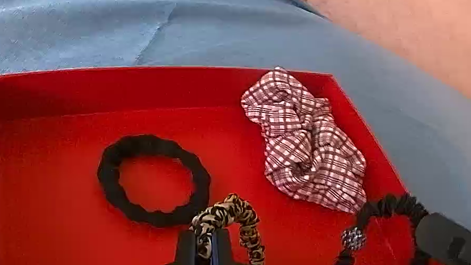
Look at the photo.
Query: When pixel columns are numbered from the left, which object has the smaller column index, the leopard-print scrunchie located at (x=233, y=219) or the red checked scrunchie located at (x=304, y=140)?
Result: the leopard-print scrunchie
Query: Which side of the red checked scrunchie located at (x=304, y=140) is the inner side, facing the leopard-print scrunchie located at (x=233, y=219), in the image, left or right?
Result: left
Query: Swinging the camera to the left, is the red tray located at (x=39, y=224) lost from view earlier or later than the middle of the current shot?
Result: later
